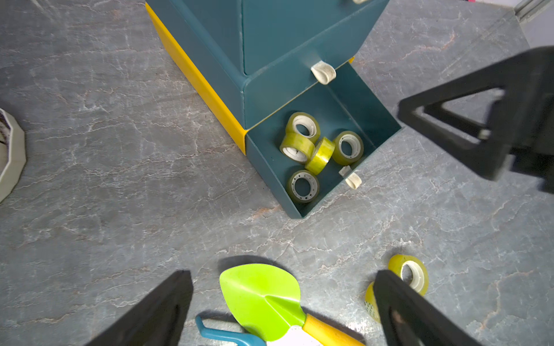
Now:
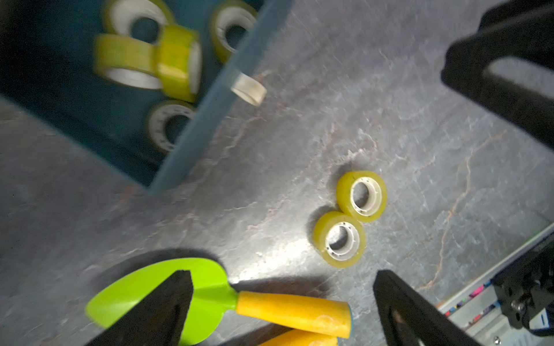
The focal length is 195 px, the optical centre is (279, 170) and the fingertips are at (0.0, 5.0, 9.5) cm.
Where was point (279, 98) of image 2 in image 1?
[360, 188]
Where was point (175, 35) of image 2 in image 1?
[327, 142]
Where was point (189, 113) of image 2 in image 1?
[311, 179]
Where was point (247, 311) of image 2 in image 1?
[311, 330]
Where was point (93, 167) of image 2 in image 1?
[247, 191]
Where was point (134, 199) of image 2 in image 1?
[262, 217]
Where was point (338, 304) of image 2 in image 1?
out of view
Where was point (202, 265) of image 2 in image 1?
[289, 280]
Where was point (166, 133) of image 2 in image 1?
[294, 186]
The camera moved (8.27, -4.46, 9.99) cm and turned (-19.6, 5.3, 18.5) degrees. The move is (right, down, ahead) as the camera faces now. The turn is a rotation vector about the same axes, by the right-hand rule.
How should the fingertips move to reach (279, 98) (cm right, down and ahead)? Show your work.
In image 1: (360, 188)
Lens distortion: small
With the camera's turn undone = (360, 188) rotated by (19.6, -5.3, -18.5) degrees = (334, 97)
Disparity in x = 334 - 279 = 55 px
Pixels from centre = 334 - 279 = 55 px
Depth = (focal length * move right - pixels from centre * move ahead) / disparity = (195 * 8.27 - 55 * 9.99) / 55 = (1612.65 - 549.45) / 55 = 1063.2 / 55 = 19.3 cm
Right of the camera ≈ 0.0 cm
Down from the camera ≈ -6.7 cm
From the fingertips = (right, down, depth) - fingertips = (0.0, -6.7, 19.3) - (0.0, 5.0, 9.5) = (0.0, -11.7, 9.8) cm
Is that point where the fingertips would close? no
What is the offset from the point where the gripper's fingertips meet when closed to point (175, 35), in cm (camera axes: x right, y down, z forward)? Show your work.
In image 1: (327, 142)
Lens distortion: small
With the camera's turn undone = (327, 142) rotated by (19.6, -5.3, -18.5) degrees = (289, 56)
Disparity in x = 289 - 175 = 114 px
Pixels from centre = 289 - 279 = 10 px
Depth = (focal length * move right - pixels from centre * move ahead) / disparity = (195 * 8.27 - 10 * 9.99) / 114 = (1612.65 - 99.9) / 114 = 1512.75 / 114 = 13.3 cm
Right of the camera ≈ -7.2 cm
Down from the camera ≈ -8.7 cm
From the fingertips = (right, down, depth) - fingertips = (-7.2, -8.7, 13.3) - (0.0, 5.0, 9.5) = (-7.2, -13.7, 3.8) cm
Is that point where the fingertips would close? no
